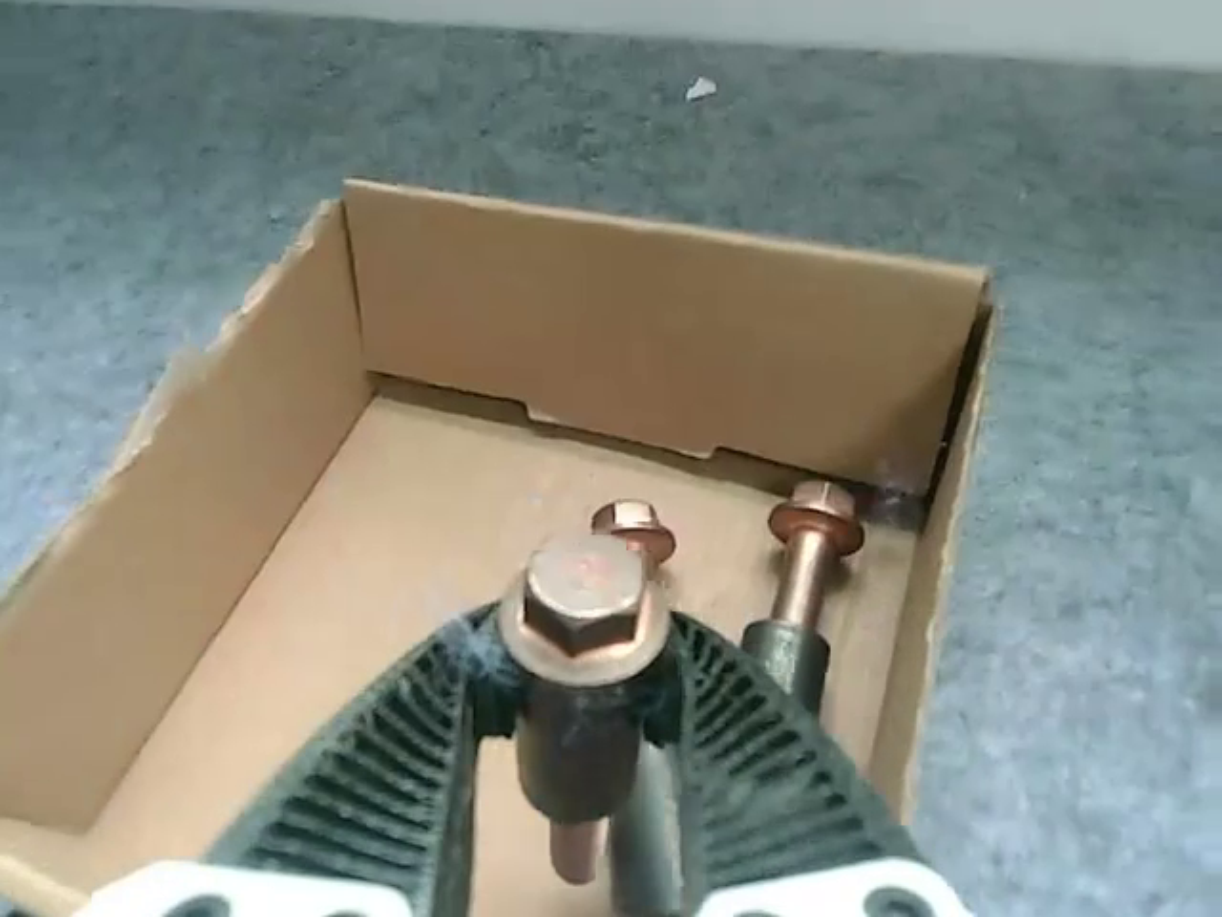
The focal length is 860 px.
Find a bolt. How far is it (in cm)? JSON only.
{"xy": [816, 526], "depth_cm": 18.1}
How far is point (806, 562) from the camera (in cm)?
17.8
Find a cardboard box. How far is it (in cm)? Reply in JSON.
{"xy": [302, 507], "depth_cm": 21.9}
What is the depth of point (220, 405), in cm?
18.8
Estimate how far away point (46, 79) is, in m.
0.373
